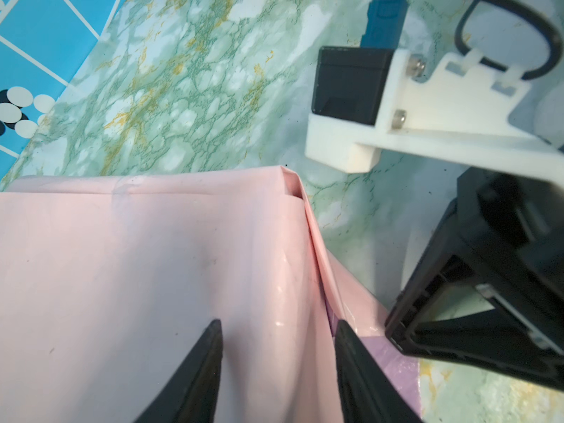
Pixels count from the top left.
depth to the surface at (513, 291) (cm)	7.8
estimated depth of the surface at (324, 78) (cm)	9.6
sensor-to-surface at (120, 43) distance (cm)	30.1
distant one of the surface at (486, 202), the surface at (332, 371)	surface at (332, 371)
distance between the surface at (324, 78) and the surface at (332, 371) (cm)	12.7
